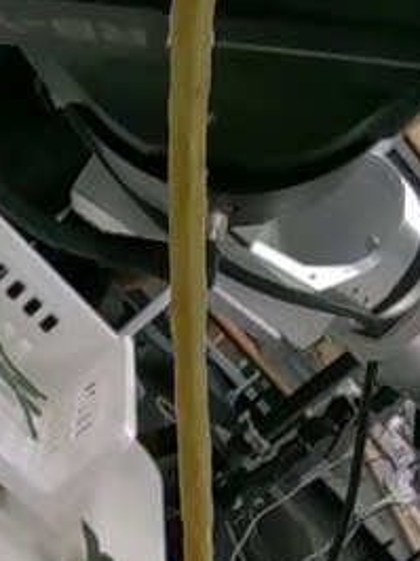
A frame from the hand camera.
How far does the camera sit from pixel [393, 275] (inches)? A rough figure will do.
The camera is 14 inches from pixel [393, 275].
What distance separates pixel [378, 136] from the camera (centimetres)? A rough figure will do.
Approximately 17 centimetres.
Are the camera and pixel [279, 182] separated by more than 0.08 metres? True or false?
true
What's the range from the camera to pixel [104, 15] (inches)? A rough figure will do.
That's 5 inches.
